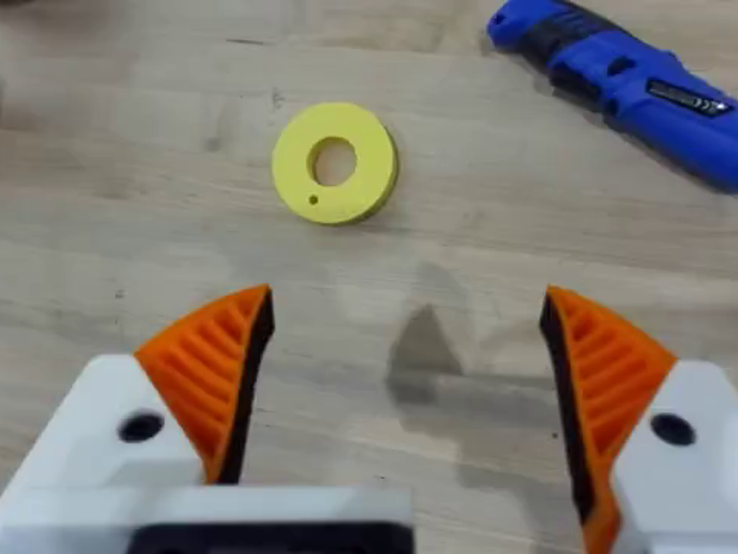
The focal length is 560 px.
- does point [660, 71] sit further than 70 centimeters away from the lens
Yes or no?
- No.
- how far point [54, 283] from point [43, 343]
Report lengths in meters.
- Close to 0.048 meters.
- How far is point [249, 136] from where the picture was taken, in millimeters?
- The depth is 435 millimeters.
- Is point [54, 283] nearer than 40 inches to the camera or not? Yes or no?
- Yes.
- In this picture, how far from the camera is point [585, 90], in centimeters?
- Its depth is about 35.8 centimeters.
